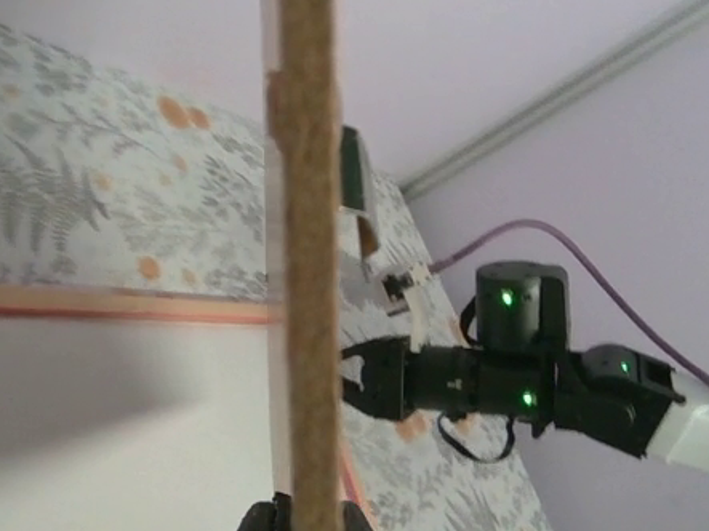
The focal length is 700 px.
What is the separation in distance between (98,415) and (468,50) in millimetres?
634

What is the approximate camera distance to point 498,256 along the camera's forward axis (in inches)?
42.82

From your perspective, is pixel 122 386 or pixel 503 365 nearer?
pixel 122 386

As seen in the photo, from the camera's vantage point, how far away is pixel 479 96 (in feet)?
3.24

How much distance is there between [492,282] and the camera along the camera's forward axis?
1.784 feet

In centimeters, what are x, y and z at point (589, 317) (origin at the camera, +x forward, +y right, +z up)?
(101.4, 33.0, -7.5)

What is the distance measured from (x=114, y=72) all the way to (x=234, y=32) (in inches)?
4.78

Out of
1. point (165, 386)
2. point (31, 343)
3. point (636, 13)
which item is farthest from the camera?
point (636, 13)

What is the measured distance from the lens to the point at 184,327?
54.9 centimetres

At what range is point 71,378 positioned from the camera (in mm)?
435

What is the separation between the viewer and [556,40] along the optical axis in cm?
92.8

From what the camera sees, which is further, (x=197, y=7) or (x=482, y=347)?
(x=197, y=7)

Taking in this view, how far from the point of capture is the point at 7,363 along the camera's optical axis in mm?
401

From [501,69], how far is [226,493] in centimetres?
67.9

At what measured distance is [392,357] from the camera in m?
0.57

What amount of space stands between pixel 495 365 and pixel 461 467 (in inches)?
12.20

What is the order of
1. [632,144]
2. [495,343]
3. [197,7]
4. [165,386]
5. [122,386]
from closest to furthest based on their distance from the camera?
[122,386]
[165,386]
[495,343]
[197,7]
[632,144]

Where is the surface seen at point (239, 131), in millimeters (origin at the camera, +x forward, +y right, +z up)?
(778, -132, 150)

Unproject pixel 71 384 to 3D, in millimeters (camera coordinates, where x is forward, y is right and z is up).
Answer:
(433, -185, -78)

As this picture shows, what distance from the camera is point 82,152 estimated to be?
0.55 metres

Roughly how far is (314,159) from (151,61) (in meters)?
0.66

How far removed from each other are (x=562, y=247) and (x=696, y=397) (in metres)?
0.53

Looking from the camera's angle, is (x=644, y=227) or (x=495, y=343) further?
(x=644, y=227)
